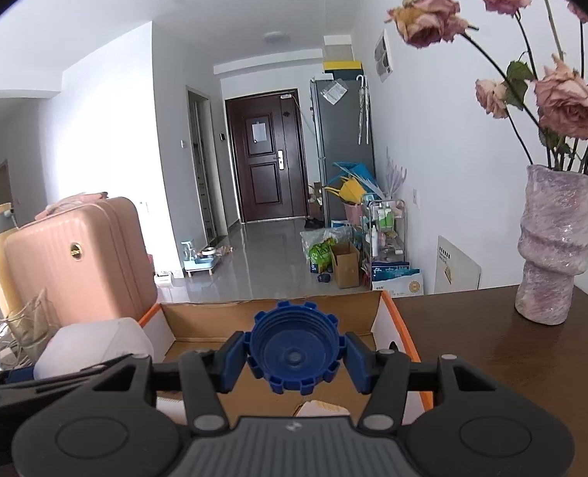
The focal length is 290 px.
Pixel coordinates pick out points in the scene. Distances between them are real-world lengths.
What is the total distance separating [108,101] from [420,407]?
10.617 feet

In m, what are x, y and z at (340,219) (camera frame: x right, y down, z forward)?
(0.464, -0.194, 2.884)

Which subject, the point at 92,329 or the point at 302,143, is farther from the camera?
the point at 302,143

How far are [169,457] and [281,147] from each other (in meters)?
4.649

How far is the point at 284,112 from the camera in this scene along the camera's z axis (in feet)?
14.039

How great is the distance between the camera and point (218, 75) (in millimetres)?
3957

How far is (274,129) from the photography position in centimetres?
436.1

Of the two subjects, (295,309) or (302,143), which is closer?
(295,309)

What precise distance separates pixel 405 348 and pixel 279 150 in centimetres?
448.1

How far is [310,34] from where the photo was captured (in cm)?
304.9

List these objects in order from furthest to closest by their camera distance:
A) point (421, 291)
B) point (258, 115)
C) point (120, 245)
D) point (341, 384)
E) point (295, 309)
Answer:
point (258, 115), point (421, 291), point (120, 245), point (341, 384), point (295, 309)

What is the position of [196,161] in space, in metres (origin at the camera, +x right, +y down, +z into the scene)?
(-1.204, -0.986, 3.376)

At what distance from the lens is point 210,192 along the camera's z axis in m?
3.835

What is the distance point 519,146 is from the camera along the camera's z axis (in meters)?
0.602

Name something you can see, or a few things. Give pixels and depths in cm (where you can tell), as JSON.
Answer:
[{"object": "plastic box", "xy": [93, 347], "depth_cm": 13.5}, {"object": "blue ridged cap", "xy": [294, 349], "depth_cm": 13.5}, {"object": "pink vase", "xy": [553, 246]}]

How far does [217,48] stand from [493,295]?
409.7 centimetres

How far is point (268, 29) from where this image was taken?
111.18 inches

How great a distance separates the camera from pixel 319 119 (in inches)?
105.37
